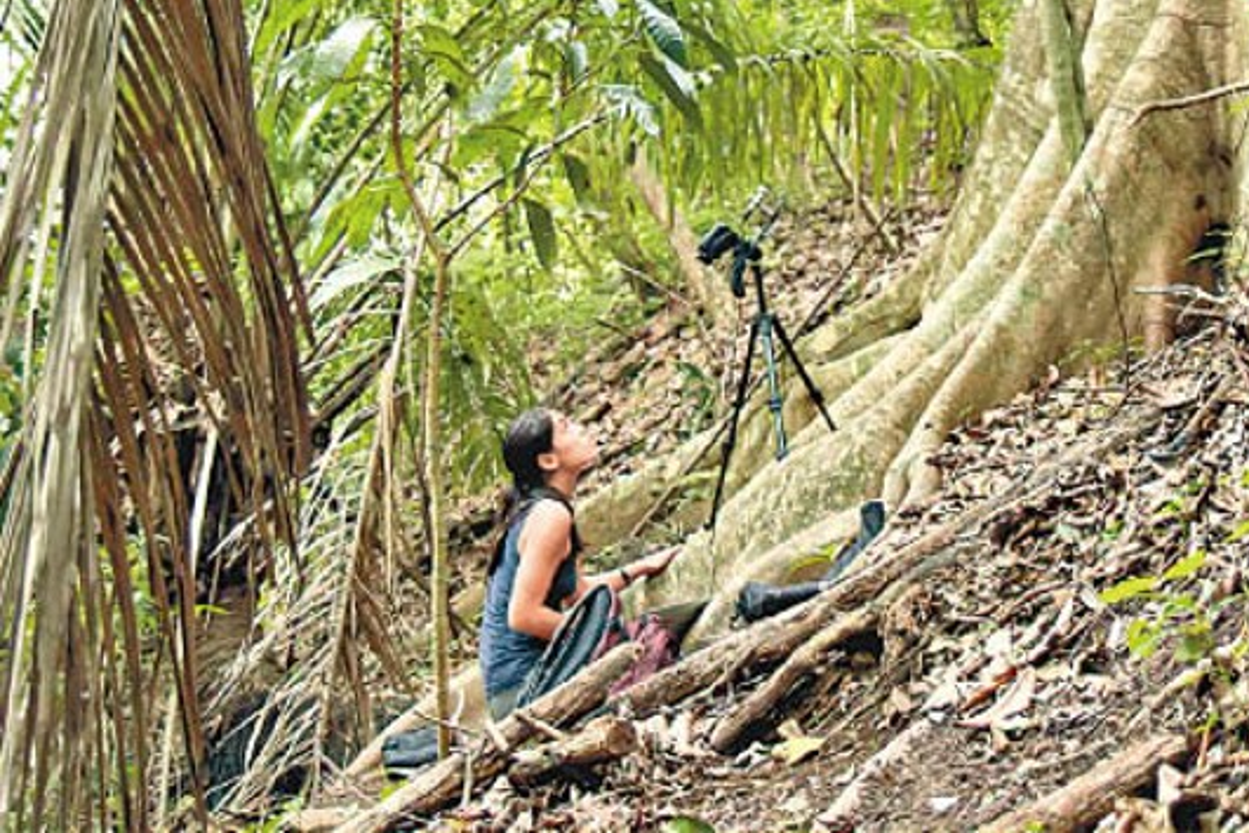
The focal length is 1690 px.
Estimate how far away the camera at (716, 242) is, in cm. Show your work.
Opposite edges: (697, 258), (734, 230)
Physical size: about 14.3 cm
Apparent size = sqrt((734 - 697)^2 + (258 - 230)^2) = 46 px
Depth = focal length * physical size / apparent size = 1690 * 14.3 / 46 = 525.4 cm
